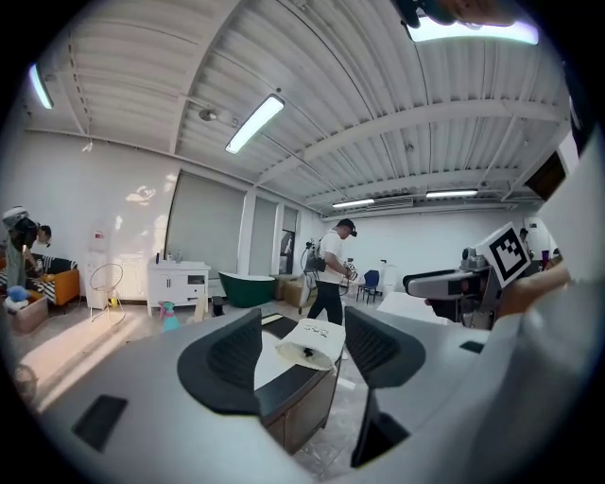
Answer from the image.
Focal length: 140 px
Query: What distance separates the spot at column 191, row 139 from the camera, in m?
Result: Around 1.704 metres.
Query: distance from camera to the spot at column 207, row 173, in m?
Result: Maybe 2.451 metres.
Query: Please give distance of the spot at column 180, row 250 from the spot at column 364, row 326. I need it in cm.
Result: approx 294.2 centimetres
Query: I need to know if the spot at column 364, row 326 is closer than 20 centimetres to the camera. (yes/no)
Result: yes
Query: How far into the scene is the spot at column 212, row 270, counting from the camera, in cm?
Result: It's roughly 263.0 centimetres from the lens.
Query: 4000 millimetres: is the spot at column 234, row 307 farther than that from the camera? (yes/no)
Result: no
